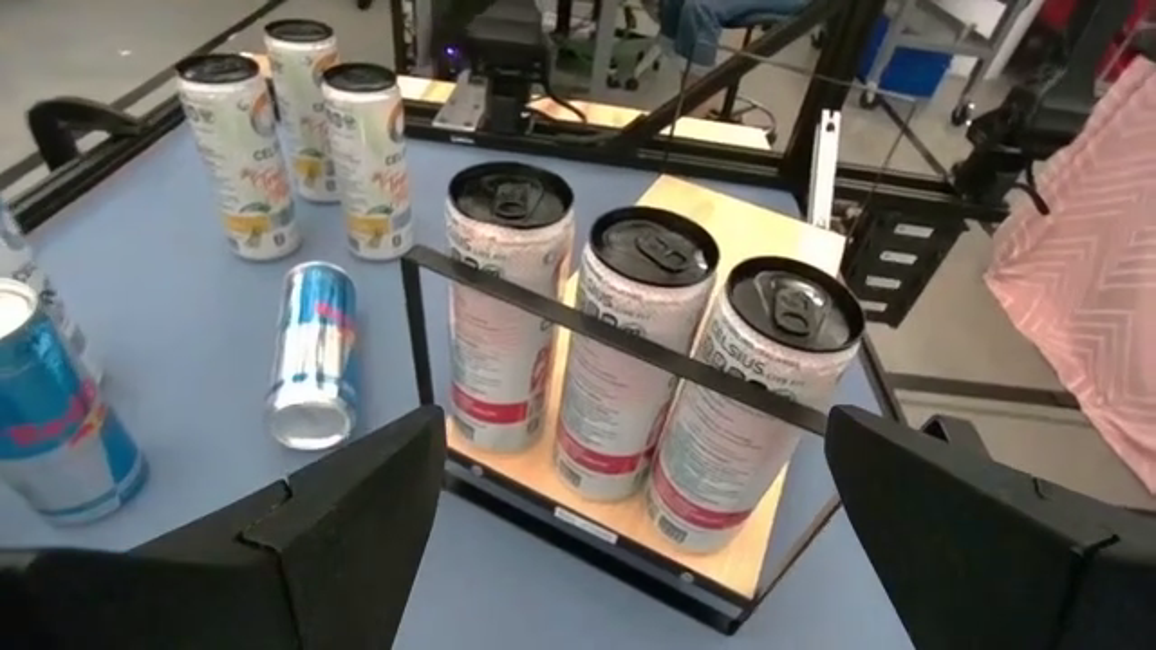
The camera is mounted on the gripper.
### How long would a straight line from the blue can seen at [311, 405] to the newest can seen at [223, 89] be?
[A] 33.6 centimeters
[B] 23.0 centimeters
B

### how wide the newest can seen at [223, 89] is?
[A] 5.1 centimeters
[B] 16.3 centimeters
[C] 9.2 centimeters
A

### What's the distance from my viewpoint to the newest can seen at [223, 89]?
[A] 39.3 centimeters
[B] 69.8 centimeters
A

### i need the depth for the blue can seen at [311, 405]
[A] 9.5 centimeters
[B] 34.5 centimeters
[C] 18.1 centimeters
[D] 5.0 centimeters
B

